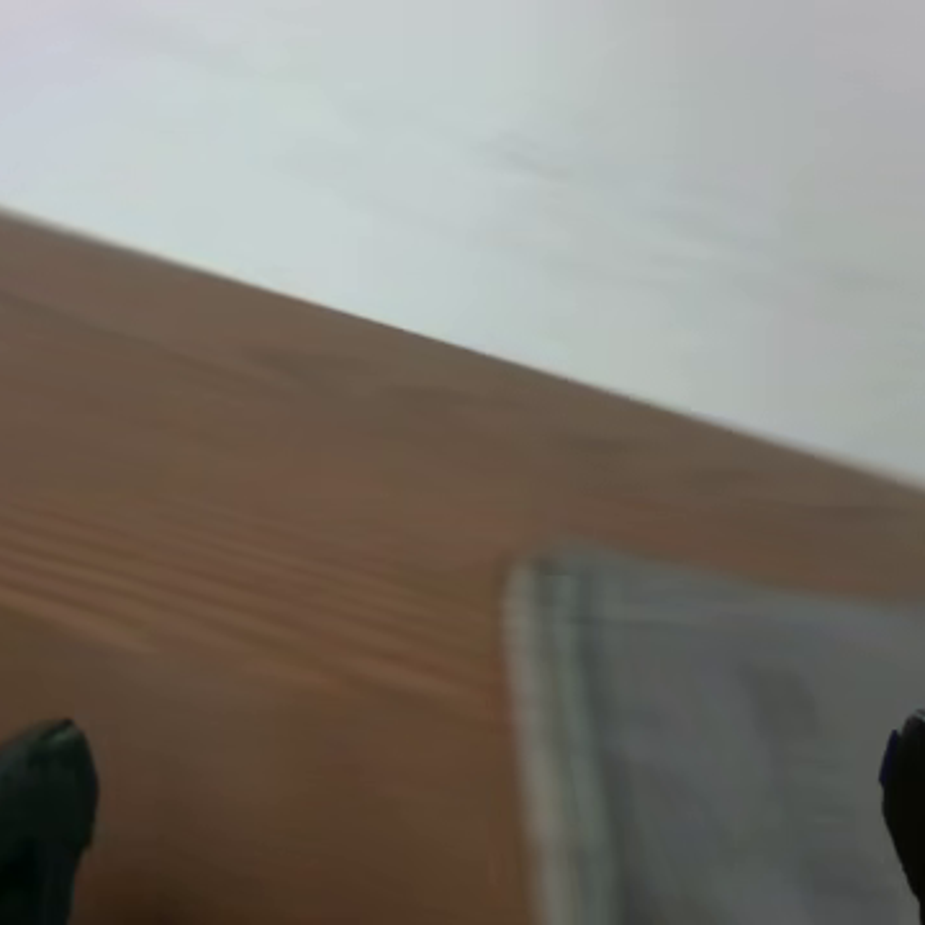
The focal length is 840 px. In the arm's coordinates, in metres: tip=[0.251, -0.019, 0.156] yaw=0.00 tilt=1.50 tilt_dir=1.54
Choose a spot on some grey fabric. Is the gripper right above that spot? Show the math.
Grey fabric: at (718, 692)
Where the gripper would land: below the picture
Gap right in the picture: about 0.181 m
Gap up in the picture: about 0.223 m
Picture right, in the arm's axes = (cos(yaw), sin(yaw)) = (cos(0.00), sin(0.00)) = (1.000, 0.000)
Picture up, in the arm's axes = (-sin(yaw), cos(yaw)) = (0.000, 1.000)
Move = gap right * picture right + gap up * picture up = 0.181 * (1.000, 0.000) + 0.223 * (0.000, 1.000) = (0.181, 0.223) m
Goal = tip + move = (0.251, -0.019) + (0.181, 0.223) = (0.432, 0.204) m
Length of the move = sqrt(0.181^2 + 0.223^2) = 0.287 m
Lined up (within 0.02 m)? 0.287 >= 0.02, so no
